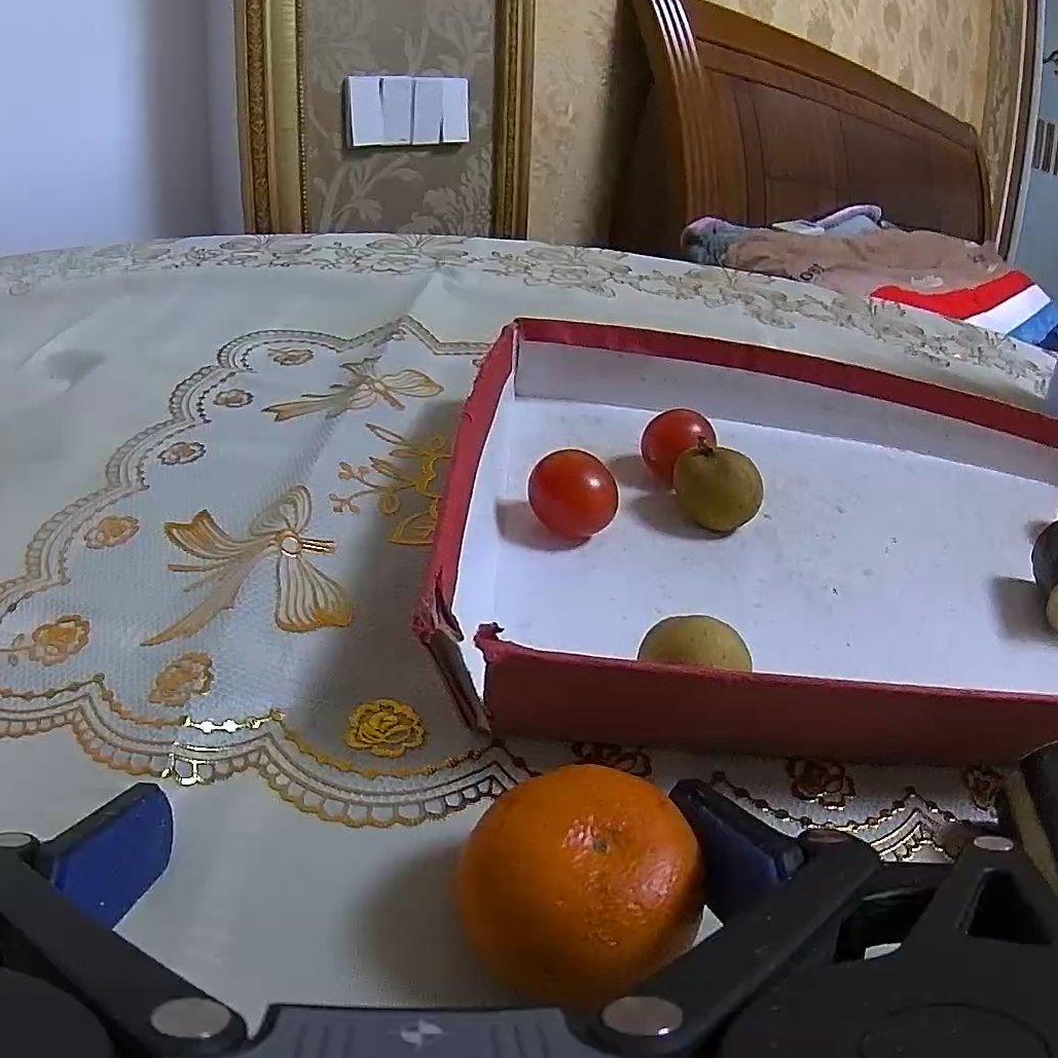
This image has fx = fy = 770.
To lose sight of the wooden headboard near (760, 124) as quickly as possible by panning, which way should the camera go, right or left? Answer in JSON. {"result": "left"}
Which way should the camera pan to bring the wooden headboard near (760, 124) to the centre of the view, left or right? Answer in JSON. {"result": "right"}
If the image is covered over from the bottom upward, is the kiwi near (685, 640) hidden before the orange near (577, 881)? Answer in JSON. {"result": "no"}
